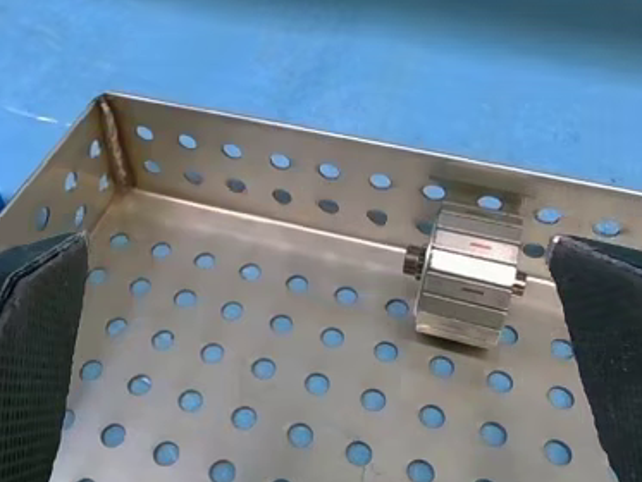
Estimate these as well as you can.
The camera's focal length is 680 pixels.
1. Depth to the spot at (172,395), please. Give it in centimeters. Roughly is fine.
18 cm
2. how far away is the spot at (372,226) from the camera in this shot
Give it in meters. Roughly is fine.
0.21 m
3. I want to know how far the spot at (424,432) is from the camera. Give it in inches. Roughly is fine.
7 in
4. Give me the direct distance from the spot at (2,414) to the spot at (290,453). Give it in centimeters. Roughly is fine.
11 cm
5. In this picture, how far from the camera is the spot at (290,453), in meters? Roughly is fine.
0.17 m
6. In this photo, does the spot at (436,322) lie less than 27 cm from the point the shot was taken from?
Yes
